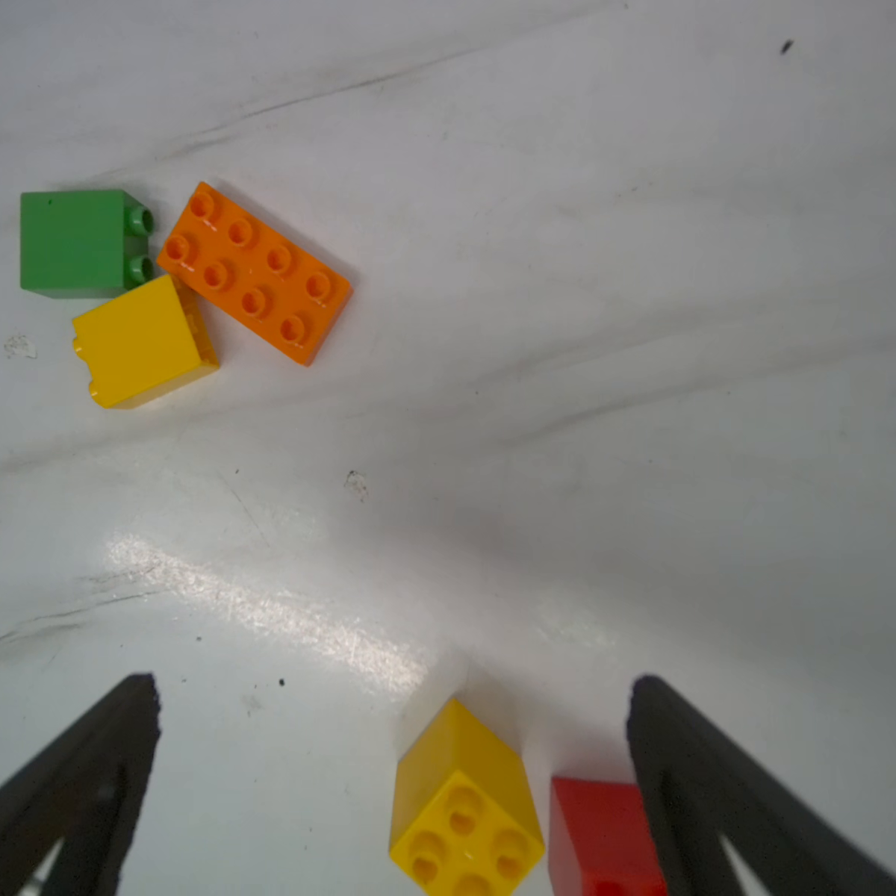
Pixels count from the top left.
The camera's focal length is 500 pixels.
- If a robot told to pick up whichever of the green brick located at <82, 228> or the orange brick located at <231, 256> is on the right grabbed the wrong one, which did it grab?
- the green brick
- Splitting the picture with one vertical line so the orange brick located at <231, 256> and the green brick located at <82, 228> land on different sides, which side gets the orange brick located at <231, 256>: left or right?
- right
